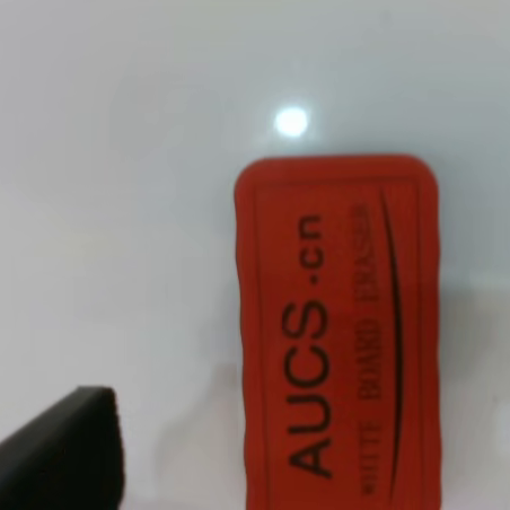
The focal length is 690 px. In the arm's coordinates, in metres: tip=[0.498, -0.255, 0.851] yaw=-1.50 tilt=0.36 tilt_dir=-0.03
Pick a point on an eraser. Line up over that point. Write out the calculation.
Eraser: at (337, 238)
Where the gripper would land: (344, 331)
Gap right in the image ≈ -0.002 m
Gap up in the image ≈ 0.028 m
Image right, in the arm's axes = (cos(yaw), sin(yaw)) = (cos(-1.50), sin(-1.50)) = (0.071, -0.997)
Image up, in the arm's axes = (-sin(yaw), cos(yaw)) = (0.997, 0.071)
Move = gap right × image right + gap up × image up = -0.002 × (0.071, -0.997) + 0.028 × (0.997, 0.071) = (0.028, 0.004) m
Goal = tip + move = (0.498, -0.255) + (0.028, 0.004) = (0.526, -0.251) m
Distance to move = √(0.028² + 0.004²) = 0.028 m
Lined up before moving (within 0.02 m)? 0.028 ≥ 0.02, so no
